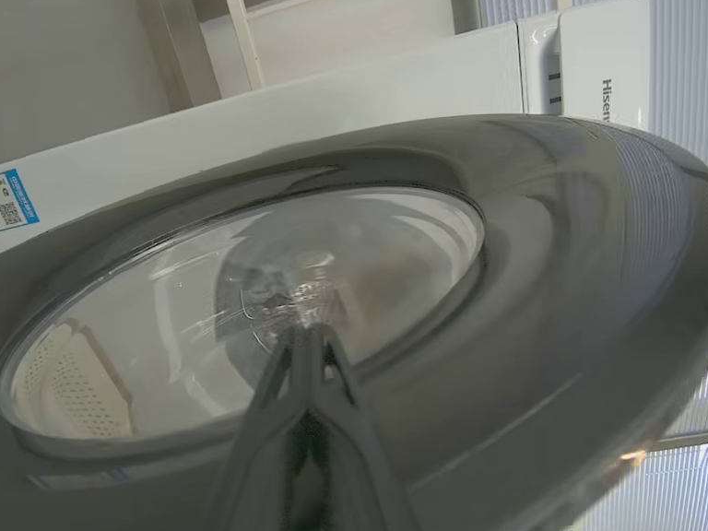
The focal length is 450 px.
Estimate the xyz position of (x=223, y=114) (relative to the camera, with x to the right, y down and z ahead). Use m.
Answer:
(-0.130, -0.150, 0.437)

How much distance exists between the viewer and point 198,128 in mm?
445

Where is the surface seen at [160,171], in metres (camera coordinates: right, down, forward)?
(-0.206, -0.100, 0.464)

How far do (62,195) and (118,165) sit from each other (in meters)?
0.086

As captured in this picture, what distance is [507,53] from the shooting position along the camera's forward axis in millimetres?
398

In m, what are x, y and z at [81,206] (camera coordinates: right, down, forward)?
(-0.312, -0.067, 0.489)

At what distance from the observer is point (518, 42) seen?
39.6cm

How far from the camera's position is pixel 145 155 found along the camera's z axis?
1.512 feet

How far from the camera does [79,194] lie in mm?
485

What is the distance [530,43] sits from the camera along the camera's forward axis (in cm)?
39.6

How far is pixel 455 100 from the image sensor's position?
41.5cm

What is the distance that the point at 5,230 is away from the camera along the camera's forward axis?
513 mm

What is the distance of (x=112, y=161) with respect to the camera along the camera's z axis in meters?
0.466
